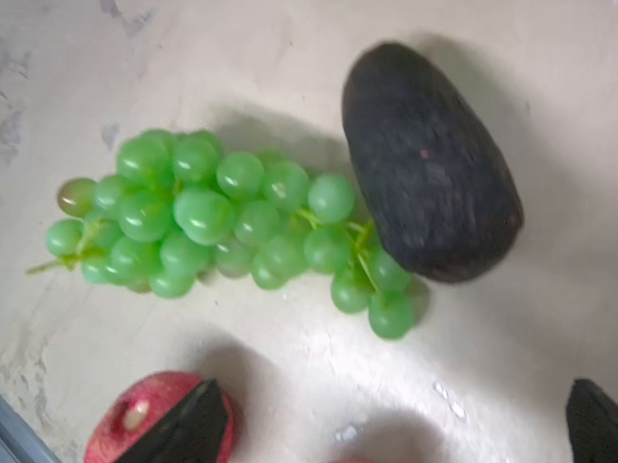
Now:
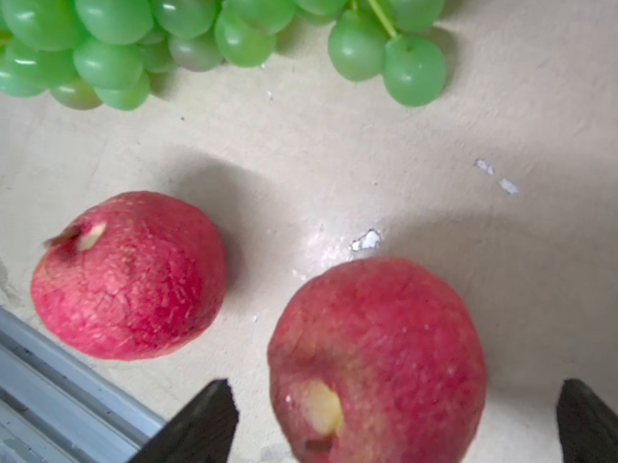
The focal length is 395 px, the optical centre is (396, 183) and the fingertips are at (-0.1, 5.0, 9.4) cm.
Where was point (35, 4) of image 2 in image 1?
[134, 254]
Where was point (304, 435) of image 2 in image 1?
out of view
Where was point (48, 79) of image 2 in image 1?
[124, 279]
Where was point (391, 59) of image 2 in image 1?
[374, 306]
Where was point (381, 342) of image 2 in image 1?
out of view
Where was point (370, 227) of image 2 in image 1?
[350, 422]
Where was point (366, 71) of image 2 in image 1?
[356, 308]
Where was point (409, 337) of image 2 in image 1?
out of view
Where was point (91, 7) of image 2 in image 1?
[170, 256]
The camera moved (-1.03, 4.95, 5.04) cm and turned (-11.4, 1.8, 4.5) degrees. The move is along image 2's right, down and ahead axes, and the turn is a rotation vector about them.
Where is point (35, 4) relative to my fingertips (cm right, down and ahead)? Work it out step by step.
Same point in image 1: (134, 254)
Lens distortion: small, but non-square pixels can throw off triangulation
Estimated depth ≈ 11.0 cm
Right of the camera ≈ -10.1 cm
Down from the camera ≈ -4.7 cm
Offset = (right, down, depth) − fingertips = (-10.1, -4.7, 11.0) − (-0.1, 5.0, 9.4) = (-10.0, -9.7, 1.6) cm
Between the fingers? no
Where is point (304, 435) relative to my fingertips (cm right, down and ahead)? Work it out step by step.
Same point in image 1: out of view, so can't triangulate
Estimated depth ≈ 9.0 cm
Right of the camera ≈ -2.1 cm
Down from the camera ≈ 5.4 cm
Offset = (right, down, depth) − fingertips = (-2.1, 5.4, 9.0) − (-0.1, 5.0, 9.4) = (-2.0, 0.4, -0.4) cm
Between the fingers? maybe
